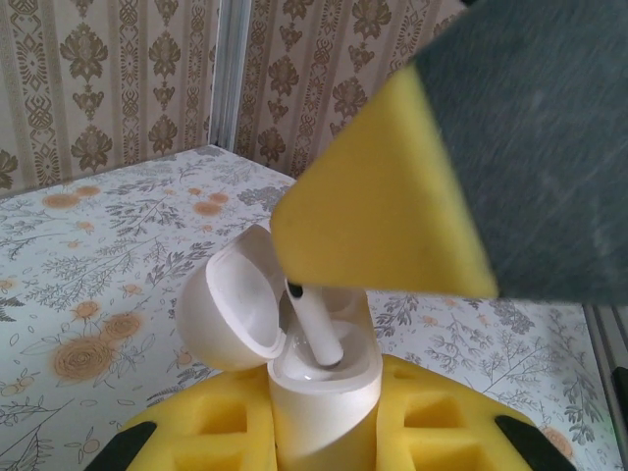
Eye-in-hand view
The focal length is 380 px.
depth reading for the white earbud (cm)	7.0
